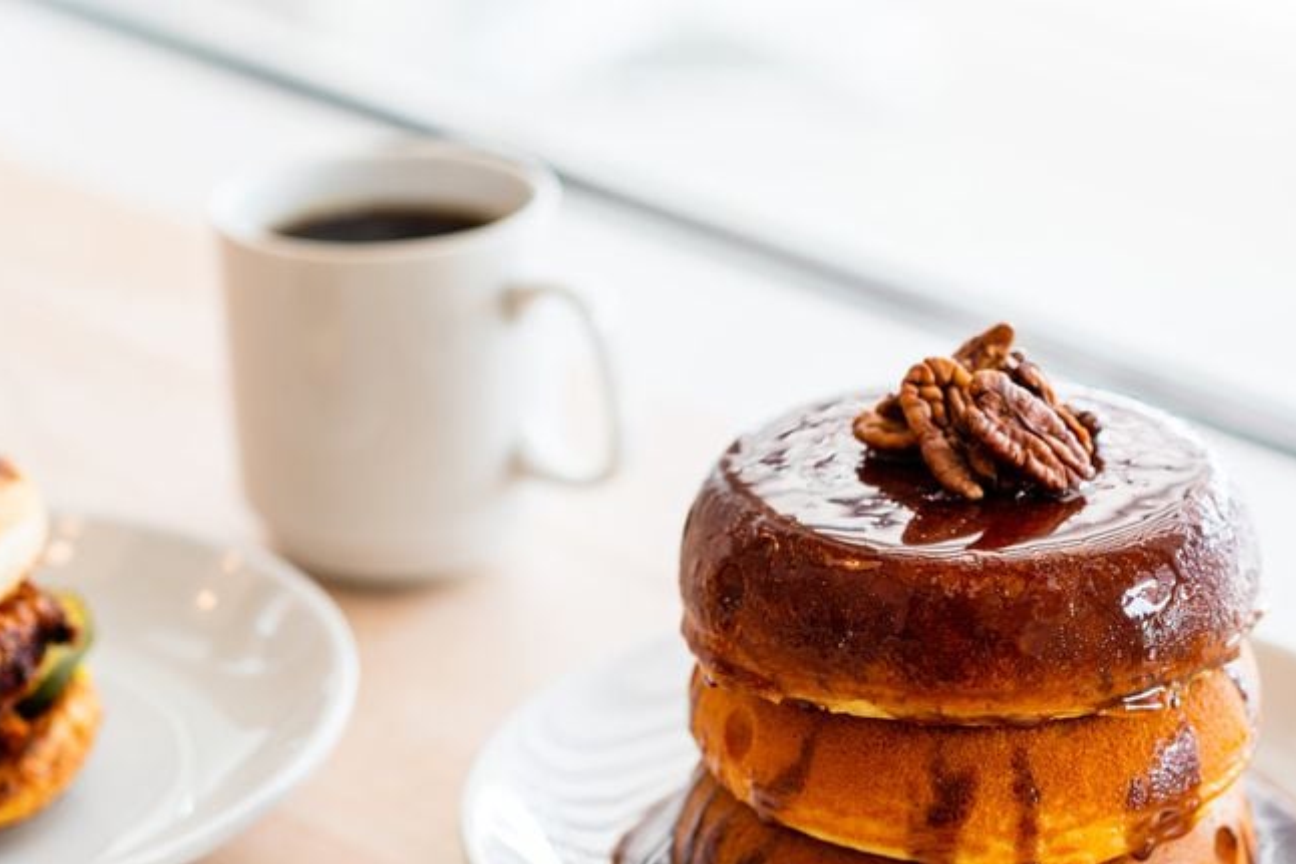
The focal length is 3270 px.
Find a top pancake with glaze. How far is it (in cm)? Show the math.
Pixel: (965, 574)
Edges: (681, 578), (1258, 574)
Size in the image = √((1258 - 681)² + (578 - 574)²) = 577 px
True size ≈ 10.4 cm
Distance from the camera = focal length · true size / size in the image = 3270 · 10.4 / 577 = 58.9 cm
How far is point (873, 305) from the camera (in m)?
1.01
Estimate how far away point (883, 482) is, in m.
0.61
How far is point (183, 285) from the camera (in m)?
1.03
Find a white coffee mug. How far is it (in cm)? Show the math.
Pixel: (392, 361)
Edges: (388, 157), (396, 578)
Size in the image = √((396 - 388)² + (578 - 157)²) = 421 px
True size ≈ 10.4 cm
Distance from the camera = focal length · true size / size in the image = 3270 · 10.4 / 421 = 80.8 cm
